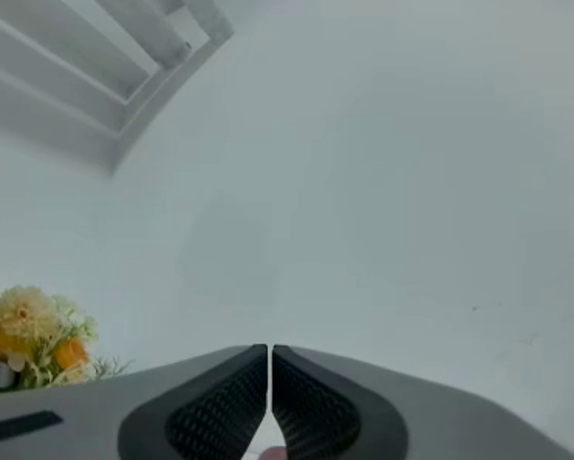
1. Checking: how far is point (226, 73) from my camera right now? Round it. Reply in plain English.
I'd say 64cm.
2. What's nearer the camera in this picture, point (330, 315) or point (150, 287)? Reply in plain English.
Point (330, 315) is closer to the camera.
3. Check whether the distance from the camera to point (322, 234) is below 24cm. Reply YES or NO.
NO.
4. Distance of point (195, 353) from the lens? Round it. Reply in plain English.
Somewhere near 50cm.
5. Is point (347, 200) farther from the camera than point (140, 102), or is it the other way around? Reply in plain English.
Point (140, 102) is farther.
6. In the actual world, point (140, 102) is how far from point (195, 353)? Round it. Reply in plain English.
It comes to 93cm.
